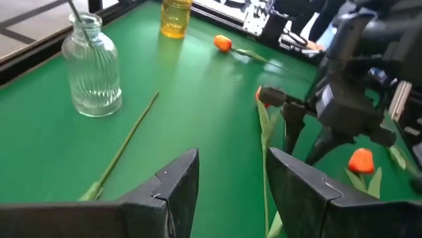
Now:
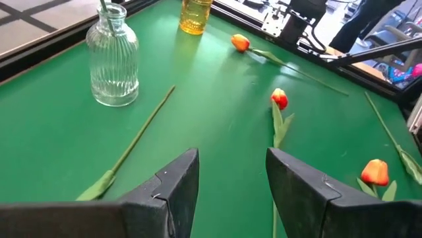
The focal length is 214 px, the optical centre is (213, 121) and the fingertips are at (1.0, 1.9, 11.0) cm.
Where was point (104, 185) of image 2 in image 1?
[92, 197]
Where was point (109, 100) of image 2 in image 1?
[92, 110]
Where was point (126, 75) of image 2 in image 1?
[107, 84]
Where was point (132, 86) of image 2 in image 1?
[115, 95]
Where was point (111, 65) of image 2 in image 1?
[90, 76]
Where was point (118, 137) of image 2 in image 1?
[103, 147]
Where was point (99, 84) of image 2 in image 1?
[80, 96]
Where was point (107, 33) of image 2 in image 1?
[84, 43]
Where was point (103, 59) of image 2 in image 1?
[82, 69]
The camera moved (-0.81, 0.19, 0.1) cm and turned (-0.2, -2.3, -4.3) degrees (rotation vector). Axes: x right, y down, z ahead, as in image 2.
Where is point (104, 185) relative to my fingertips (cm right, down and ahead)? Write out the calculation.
Match in image 1: (92, 197)
Lens distortion: small
With the camera's turn undone = (92, 197) rotated by (0.2, 2.3, 4.3) degrees = (98, 186)
Parallax in x = 98 − 104 = -6 px, too small to triangulate
Depth by eye ≈ 23.7 cm
Right of the camera = (x − centre x) × depth / focal length = (104 − 213) × 23.7 / 214 = -12.1 cm
Down from the camera = (y − centre y) × depth / focal length = (185 − 121) × 23.7 / 214 = 7.1 cm
Offset = (right, down, depth) − fingertips = (-12.1, 7.1, 23.7) − (1.0, 1.9, 11.0) = (-13.1, 5.2, 12.7) cm
Is that point where the fingertips would close? no
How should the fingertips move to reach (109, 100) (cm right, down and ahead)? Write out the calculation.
Match in image 1: (92, 110)
Lens distortion: small
With the camera's turn undone = (92, 110) rotated by (0.2, 2.3, 4.3) degrees = (104, 101)
Parallax in x = 104 − 109 = -5 px, too small to triangulate
Depth by eye ≈ 29.8 cm
Right of the camera = (x − centre x) × depth / focal length = (109 − 213) × 29.8 / 214 = -14.5 cm
Down from the camera = (y − centre y) × depth / focal length = (100 − 121) × 29.8 / 214 = -2.9 cm
Offset = (right, down, depth) − fingertips = (-14.5, -2.9, 29.8) − (1.0, 1.9, 11.0) = (-15.5, -4.8, 18.8) cm
Is that point where the fingertips would close? no
